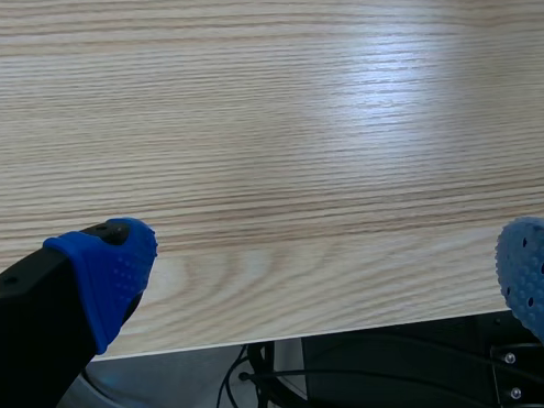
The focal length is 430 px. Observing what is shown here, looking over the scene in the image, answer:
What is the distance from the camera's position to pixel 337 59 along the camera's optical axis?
184mm

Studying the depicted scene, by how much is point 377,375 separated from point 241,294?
244 millimetres

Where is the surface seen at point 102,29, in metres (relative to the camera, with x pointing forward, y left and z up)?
(0.182, 0.069, 0.072)

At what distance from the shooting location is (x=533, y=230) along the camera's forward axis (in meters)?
0.094

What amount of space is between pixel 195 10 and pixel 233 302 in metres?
0.122

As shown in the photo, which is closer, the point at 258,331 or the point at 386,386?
the point at 258,331

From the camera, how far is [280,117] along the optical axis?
0.178 metres

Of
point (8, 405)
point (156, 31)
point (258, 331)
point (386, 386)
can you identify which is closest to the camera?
point (8, 405)

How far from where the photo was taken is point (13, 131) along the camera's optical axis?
17.3 centimetres

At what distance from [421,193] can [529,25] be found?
0.313 feet

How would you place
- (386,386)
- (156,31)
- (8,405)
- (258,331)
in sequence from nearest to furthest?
(8,405)
(258,331)
(156,31)
(386,386)

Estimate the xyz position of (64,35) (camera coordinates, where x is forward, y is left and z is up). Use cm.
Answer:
(18.1, 8.4, 6.8)

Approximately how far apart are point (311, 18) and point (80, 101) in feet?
0.333

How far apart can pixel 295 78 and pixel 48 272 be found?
131mm

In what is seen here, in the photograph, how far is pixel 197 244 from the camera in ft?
0.548

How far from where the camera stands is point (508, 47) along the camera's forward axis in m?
0.188

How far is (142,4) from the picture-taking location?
0.185 m

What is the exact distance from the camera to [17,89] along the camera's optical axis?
0.176 metres

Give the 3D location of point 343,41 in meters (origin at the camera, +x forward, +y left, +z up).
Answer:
(0.186, -0.031, 0.070)

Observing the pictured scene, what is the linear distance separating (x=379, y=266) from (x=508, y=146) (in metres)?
0.077

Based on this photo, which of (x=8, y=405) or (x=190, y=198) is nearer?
(x=8, y=405)

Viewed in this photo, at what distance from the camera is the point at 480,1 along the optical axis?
19.2 cm

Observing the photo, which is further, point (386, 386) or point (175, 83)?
point (386, 386)
